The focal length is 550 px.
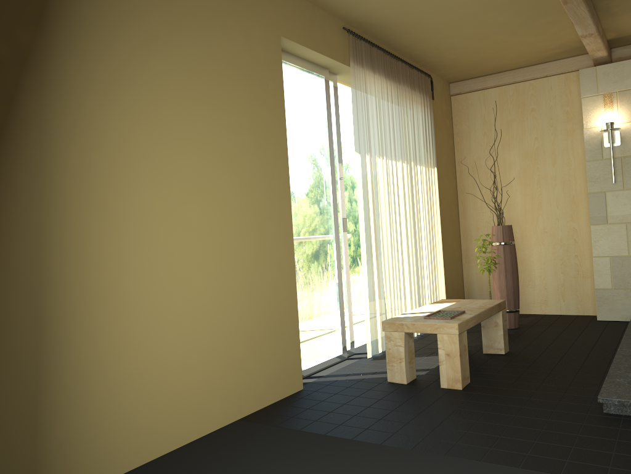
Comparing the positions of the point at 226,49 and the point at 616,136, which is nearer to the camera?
the point at 226,49

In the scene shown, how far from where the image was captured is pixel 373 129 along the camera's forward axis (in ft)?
14.9

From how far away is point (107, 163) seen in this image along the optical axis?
2429mm

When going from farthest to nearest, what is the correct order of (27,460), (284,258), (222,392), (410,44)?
1. (410,44)
2. (284,258)
3. (222,392)
4. (27,460)

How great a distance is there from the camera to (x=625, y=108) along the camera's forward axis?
508cm

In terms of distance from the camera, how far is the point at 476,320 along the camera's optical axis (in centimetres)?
361

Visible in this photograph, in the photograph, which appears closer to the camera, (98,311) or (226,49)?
(98,311)

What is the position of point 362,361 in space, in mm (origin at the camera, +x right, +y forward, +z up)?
(359, 4222, -1024)

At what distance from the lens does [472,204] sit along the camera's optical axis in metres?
6.22

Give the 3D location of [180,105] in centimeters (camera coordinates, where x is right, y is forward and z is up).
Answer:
(-70, 281, 63)

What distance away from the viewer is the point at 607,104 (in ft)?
16.5

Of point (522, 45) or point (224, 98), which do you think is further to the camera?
point (522, 45)

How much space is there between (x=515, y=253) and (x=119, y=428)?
399 cm

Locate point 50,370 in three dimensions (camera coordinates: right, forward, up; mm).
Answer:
(-1044, 2155, -559)

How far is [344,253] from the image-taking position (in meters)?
4.48

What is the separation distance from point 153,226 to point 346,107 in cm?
540

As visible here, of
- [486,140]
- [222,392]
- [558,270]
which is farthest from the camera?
[486,140]

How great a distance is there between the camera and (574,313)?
5.67m

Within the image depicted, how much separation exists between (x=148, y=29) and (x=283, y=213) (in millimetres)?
1353

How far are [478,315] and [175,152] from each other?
2225mm

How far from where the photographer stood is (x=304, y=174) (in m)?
4.03

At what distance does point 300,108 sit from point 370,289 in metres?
1.51

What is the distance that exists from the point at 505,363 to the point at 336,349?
1243mm
